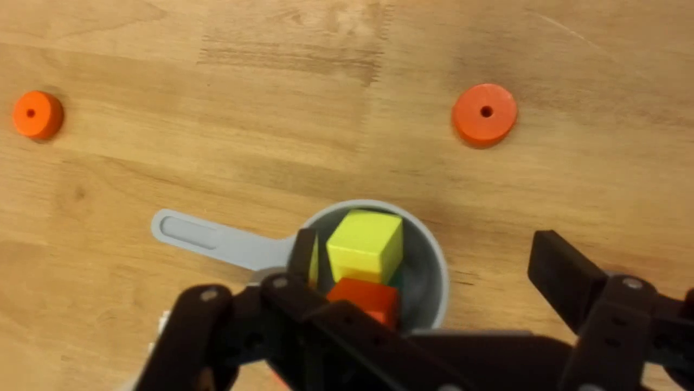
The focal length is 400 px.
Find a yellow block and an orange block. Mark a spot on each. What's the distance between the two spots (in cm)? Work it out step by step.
Yellow block: at (362, 239), depth ~ 20.1 cm
Orange block: at (364, 292), depth ~ 21.0 cm
Difference in the image plane ~ 2.9 cm
Depth difference = 21.0 - 20.1 = 0.9 cm
Total distance = sqrt(difference in the image plane**2 + depth difference**2) = sqrt(2.9**2 + 0.9**2) = 3.0 cm
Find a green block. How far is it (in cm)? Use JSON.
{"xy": [398, 279], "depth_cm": 23.1}
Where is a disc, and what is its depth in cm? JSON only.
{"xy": [484, 115], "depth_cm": 24.7}
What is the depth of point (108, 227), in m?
0.299
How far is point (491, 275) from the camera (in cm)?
24.7
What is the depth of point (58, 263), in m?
0.305
